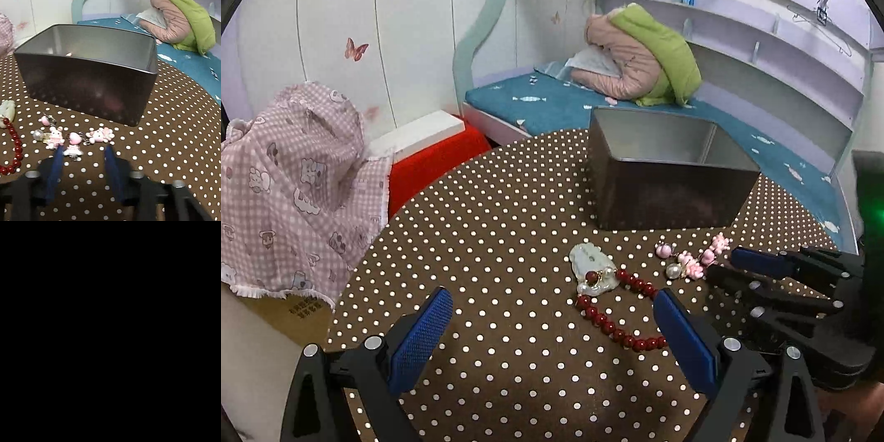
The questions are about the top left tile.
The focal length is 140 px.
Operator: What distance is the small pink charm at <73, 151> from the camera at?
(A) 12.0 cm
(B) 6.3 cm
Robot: A
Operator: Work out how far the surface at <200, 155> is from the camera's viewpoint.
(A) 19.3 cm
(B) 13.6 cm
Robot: B
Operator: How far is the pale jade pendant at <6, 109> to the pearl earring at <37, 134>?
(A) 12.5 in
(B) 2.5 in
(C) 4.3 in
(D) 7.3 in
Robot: B
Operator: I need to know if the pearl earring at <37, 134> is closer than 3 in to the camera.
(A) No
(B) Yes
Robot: A
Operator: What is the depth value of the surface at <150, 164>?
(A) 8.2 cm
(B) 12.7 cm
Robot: B
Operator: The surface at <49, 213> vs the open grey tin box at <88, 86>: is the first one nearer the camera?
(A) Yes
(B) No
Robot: A
